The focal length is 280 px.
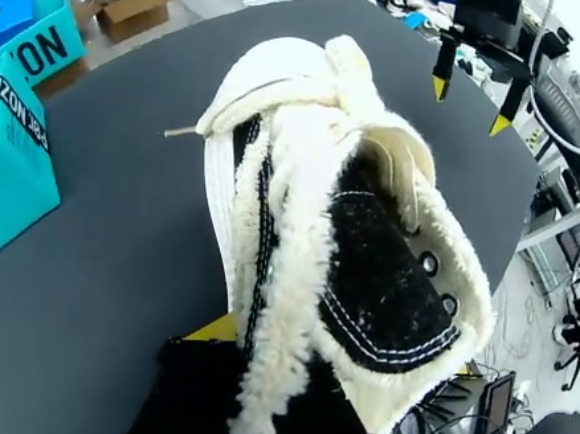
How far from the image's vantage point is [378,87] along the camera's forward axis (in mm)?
426

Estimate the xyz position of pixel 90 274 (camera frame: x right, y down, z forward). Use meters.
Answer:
(-0.220, 0.067, 0.251)

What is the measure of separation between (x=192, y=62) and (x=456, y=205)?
1.532 ft

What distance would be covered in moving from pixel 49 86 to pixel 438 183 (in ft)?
2.854

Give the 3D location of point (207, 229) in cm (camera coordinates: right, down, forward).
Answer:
(-8.9, 1.4, 29.4)

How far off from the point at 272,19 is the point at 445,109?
385 millimetres

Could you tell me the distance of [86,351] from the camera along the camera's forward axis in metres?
0.220

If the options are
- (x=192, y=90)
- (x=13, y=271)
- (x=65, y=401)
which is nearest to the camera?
(x=65, y=401)

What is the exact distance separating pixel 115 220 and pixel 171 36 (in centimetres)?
37.8

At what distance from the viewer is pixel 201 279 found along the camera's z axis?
27.4 cm

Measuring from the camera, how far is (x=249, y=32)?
1.449 feet

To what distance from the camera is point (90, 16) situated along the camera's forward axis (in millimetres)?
1157

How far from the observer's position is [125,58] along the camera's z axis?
0.381 metres

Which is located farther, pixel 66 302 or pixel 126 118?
pixel 126 118

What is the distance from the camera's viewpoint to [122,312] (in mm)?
245

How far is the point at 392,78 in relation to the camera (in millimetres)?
445

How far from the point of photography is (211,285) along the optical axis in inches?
10.77

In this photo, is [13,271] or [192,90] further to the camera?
[192,90]

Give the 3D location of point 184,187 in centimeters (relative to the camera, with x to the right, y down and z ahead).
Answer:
(-12.1, -3.5, 30.8)

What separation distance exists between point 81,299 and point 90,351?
0.060 meters

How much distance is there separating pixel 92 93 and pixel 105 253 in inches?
11.26

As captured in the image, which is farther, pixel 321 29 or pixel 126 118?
pixel 321 29

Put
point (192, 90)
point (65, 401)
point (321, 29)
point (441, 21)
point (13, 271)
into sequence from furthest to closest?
point (441, 21), point (321, 29), point (192, 90), point (13, 271), point (65, 401)
